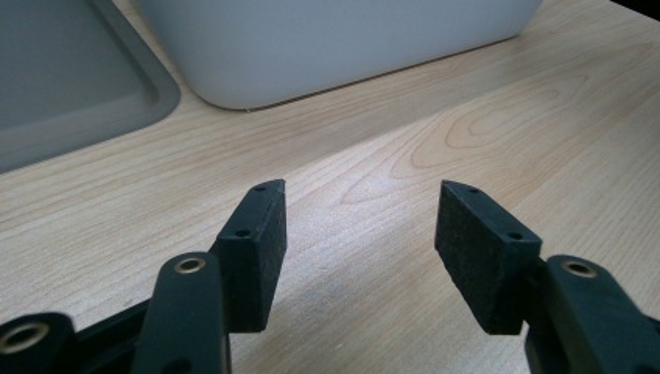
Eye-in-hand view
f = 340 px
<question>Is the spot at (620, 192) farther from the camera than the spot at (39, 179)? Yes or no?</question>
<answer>Yes</answer>
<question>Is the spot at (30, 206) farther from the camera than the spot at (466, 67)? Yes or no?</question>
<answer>No</answer>
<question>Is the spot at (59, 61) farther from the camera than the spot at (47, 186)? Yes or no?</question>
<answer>Yes</answer>
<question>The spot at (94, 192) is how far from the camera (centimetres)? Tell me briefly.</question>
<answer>In camera coordinates, the spot at (94, 192) has a depth of 13.5 cm.</answer>
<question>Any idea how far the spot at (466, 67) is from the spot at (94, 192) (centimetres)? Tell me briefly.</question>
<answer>The spot at (466, 67) and the spot at (94, 192) are 24.3 cm apart.</answer>
